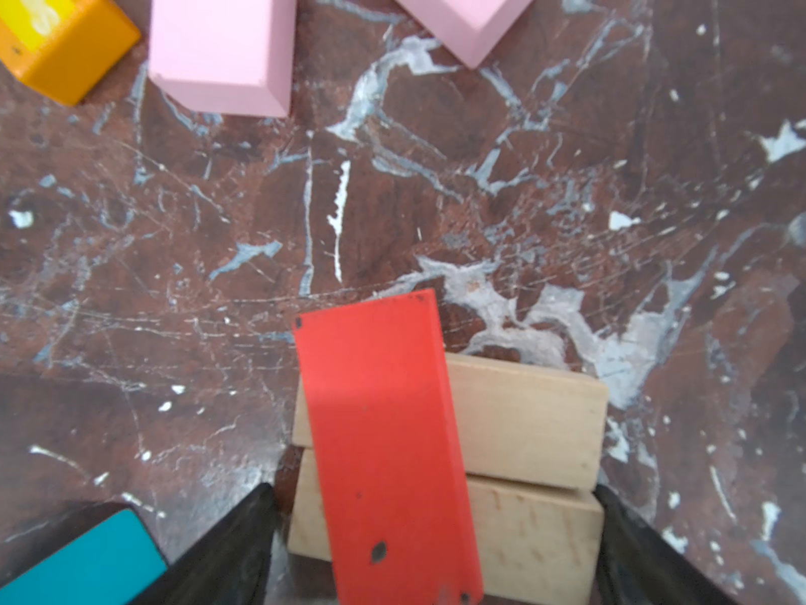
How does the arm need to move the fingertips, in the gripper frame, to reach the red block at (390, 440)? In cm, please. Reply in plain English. I can touch the red block at (390, 440) with my fingertips by moving 0.6 cm left, 3.4 cm up and 1.2 cm back.
